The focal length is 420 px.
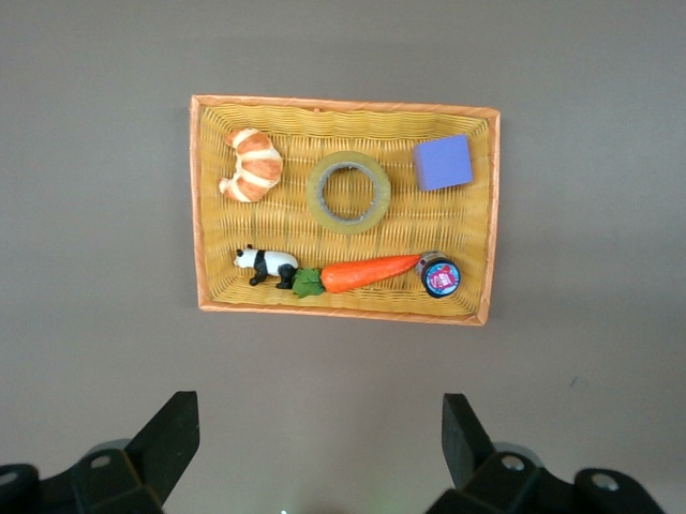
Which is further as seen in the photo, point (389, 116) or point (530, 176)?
point (530, 176)

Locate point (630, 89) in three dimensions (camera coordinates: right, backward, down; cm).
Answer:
(39.5, -57.2, -24.0)

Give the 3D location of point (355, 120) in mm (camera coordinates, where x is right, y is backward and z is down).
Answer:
(12, -551, -187)

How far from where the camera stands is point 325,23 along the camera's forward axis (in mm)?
570

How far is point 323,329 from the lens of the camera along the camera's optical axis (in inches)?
24.90

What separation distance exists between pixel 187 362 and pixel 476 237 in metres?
0.473

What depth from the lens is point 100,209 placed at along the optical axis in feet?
2.014

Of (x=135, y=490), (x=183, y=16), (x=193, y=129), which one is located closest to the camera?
(x=135, y=490)

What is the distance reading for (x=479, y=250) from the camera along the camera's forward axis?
0.561m

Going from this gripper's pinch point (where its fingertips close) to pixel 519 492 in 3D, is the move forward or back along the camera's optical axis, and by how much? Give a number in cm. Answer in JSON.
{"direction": "back", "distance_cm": 7.0}

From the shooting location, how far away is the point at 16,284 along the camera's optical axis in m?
0.633

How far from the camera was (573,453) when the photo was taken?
0.652 meters

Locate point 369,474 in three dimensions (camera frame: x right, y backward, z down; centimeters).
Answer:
(3.7, -66.5, 34.4)

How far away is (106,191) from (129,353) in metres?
0.252

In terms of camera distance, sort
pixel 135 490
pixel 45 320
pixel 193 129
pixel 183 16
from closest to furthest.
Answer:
pixel 135 490 < pixel 193 129 < pixel 183 16 < pixel 45 320

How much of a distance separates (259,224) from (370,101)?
9.30 inches

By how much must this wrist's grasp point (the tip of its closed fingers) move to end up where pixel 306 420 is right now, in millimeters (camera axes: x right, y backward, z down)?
(-53, -489, 188)

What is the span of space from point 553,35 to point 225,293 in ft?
1.900

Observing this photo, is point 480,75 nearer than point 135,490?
No

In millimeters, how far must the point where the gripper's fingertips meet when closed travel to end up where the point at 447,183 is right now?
425

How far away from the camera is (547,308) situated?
2.033 ft

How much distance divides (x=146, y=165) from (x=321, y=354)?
1.254ft

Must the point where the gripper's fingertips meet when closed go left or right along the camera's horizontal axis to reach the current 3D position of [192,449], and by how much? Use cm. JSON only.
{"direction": "left", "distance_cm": 4.5}

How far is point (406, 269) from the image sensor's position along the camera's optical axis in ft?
1.962

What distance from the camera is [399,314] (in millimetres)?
563

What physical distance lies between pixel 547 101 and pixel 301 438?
2.042 feet

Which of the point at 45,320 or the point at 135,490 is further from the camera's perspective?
the point at 45,320
